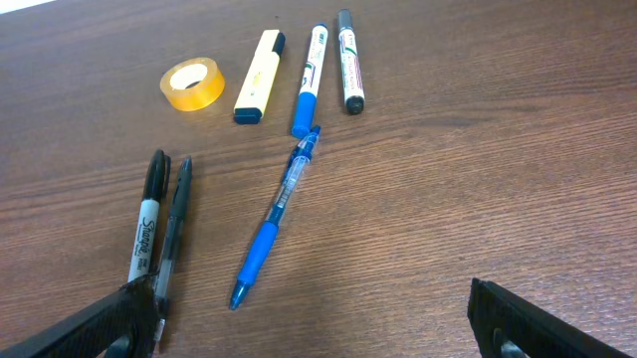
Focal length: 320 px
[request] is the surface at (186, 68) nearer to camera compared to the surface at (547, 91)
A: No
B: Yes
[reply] A
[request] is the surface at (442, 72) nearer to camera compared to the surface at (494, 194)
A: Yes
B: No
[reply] B
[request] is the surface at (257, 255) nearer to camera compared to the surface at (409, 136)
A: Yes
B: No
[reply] A
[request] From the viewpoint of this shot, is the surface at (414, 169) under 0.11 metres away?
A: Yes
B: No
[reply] B
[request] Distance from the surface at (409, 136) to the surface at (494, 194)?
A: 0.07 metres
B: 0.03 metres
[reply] A
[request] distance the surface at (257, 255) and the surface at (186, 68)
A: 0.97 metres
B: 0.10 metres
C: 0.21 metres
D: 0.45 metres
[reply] C
